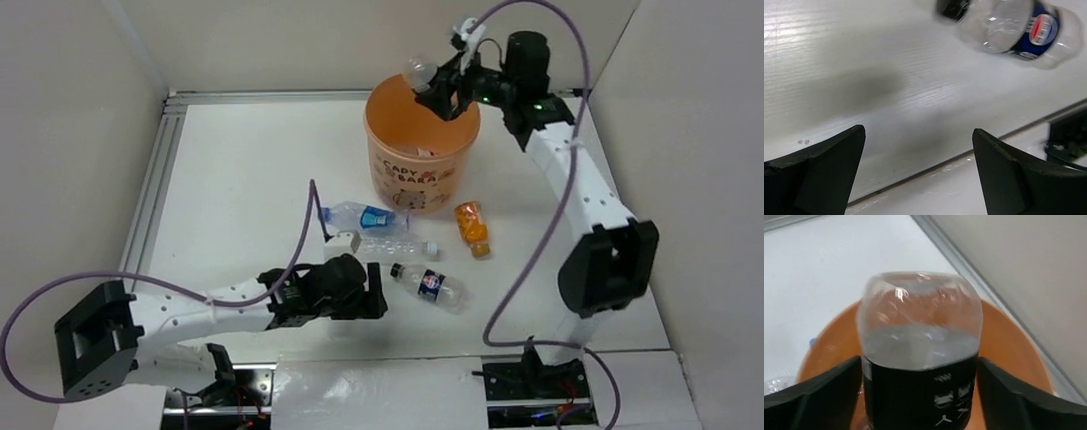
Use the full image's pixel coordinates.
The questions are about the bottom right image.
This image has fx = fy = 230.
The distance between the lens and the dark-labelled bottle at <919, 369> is 116 millimeters.
